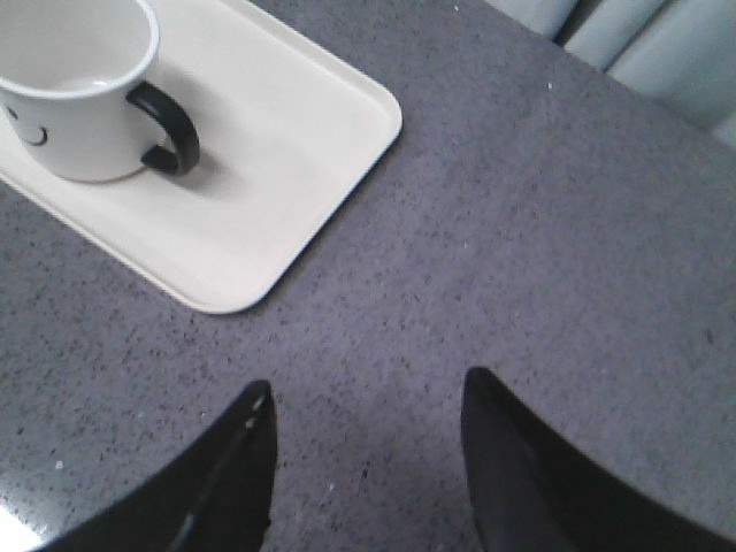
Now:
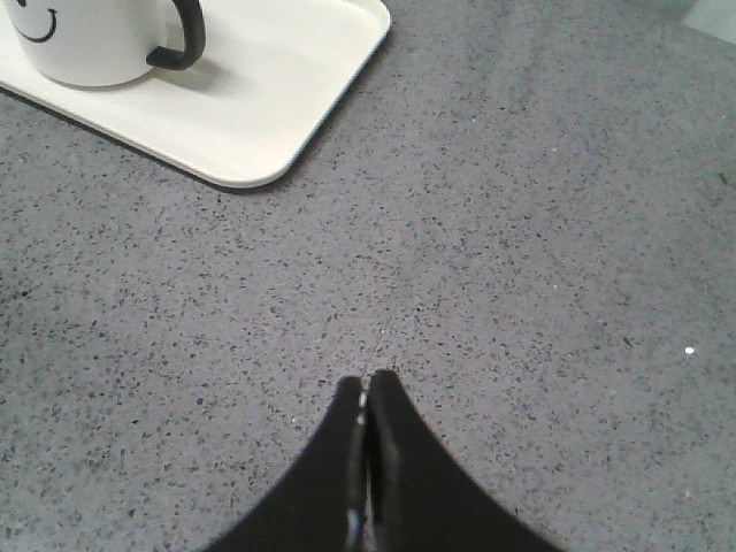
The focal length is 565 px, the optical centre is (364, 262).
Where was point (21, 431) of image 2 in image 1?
out of view
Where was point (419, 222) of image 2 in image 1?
[386, 362]
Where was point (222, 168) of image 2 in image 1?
[199, 287]
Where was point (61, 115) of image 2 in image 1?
[49, 211]
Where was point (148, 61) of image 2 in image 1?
[143, 161]
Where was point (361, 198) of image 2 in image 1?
[334, 329]
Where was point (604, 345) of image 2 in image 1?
hidden
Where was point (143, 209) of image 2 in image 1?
[116, 326]
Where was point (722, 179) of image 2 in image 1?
[708, 339]
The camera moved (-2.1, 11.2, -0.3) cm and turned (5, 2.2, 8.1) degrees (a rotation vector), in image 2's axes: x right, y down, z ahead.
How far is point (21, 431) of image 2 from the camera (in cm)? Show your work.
Match in image 1: out of view, so can't triangulate
Depth ≈ 24.1 cm
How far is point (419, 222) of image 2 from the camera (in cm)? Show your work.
Match in image 1: (386, 362)
Lens distortion: small
With the camera's turn undone = (386, 362) rotated by (-5, -2.2, -8.1) degrees = (382, 411)
Parallax in y = 411 - 222 = 189 px
Pixels from centre = 411 - 262 = 149 px
Depth = (focal length · move down - pixels from centre · move ahead) / parallax = (565 · 11.2 - 149 · (-0.3)) / 189 = (6328 - (-44.7)) / 189 = 6372.7 / 189 = 33.7 cm
